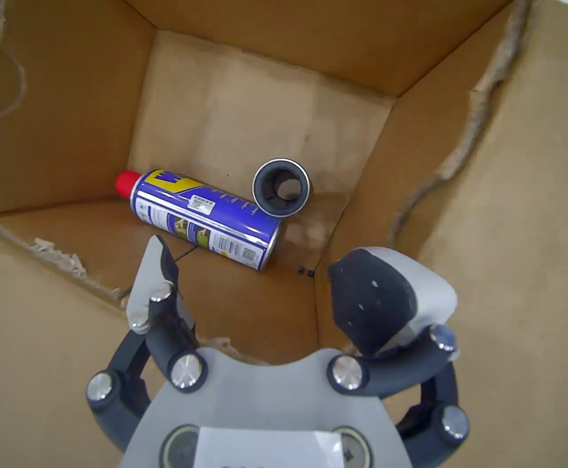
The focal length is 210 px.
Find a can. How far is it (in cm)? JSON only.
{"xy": [215, 220], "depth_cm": 21.0}
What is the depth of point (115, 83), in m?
0.22
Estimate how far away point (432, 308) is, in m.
0.07
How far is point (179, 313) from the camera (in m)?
0.08
